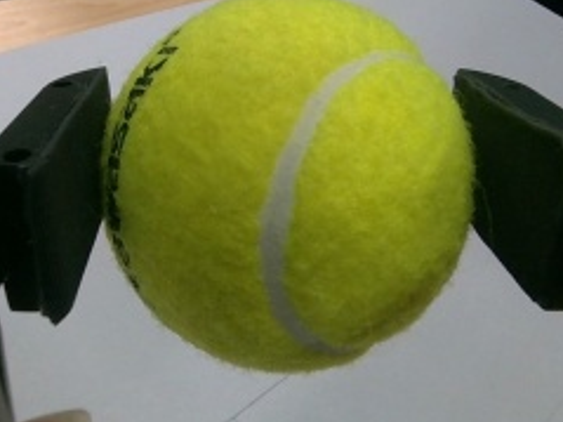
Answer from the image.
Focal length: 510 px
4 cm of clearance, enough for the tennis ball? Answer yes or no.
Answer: no
